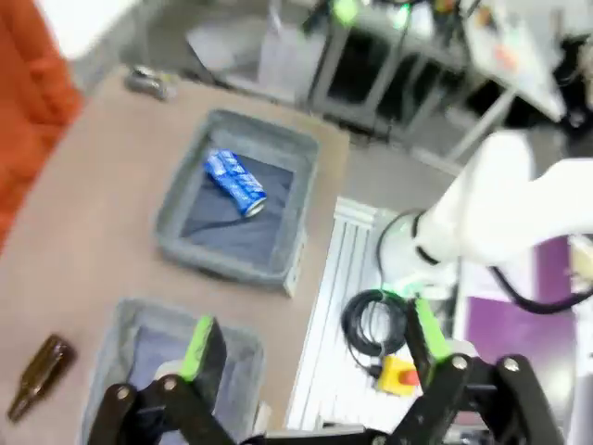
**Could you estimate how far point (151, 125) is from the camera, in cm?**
Estimated at 63.0 centimeters.

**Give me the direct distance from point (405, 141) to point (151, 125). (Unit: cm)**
I'd say 156.7 centimeters.

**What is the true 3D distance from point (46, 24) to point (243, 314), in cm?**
Straight line: 68.8 centimeters.

